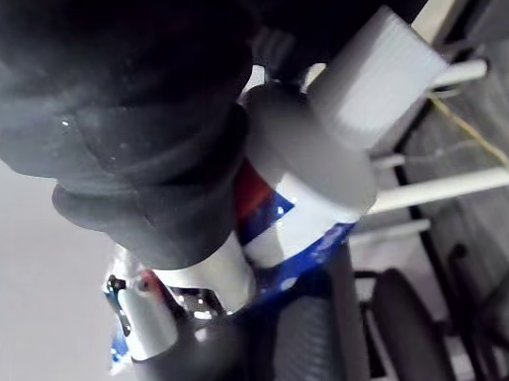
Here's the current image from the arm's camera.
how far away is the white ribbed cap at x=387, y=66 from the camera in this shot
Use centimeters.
7.7 cm.

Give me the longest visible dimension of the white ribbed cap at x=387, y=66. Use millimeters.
It's about 39 mm long.

